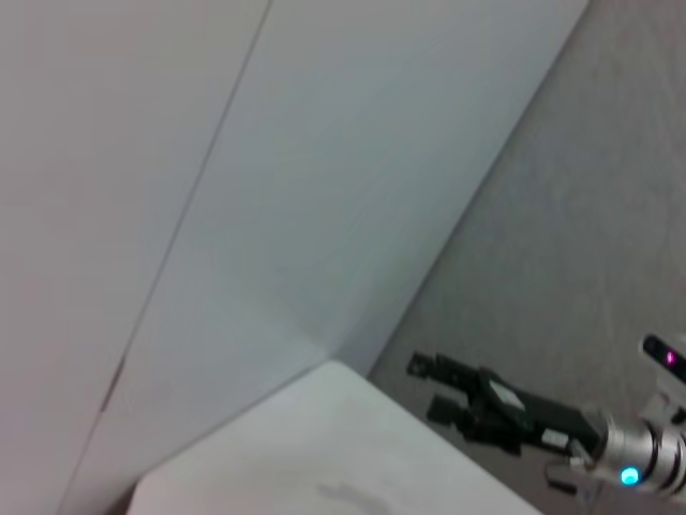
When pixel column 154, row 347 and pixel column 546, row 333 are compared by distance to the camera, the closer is pixel column 154, row 347.
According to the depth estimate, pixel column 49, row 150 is 0.285 metres from the camera.
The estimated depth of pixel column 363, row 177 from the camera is 0.616 metres.
